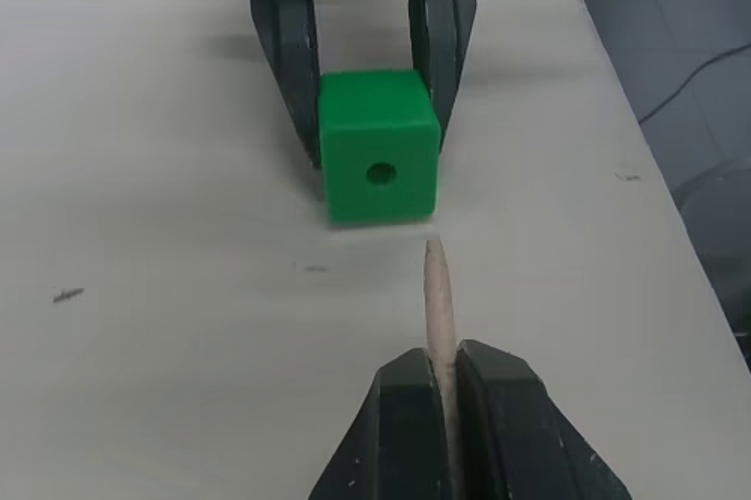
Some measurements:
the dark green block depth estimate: 140 mm.
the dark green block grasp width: 29 mm.
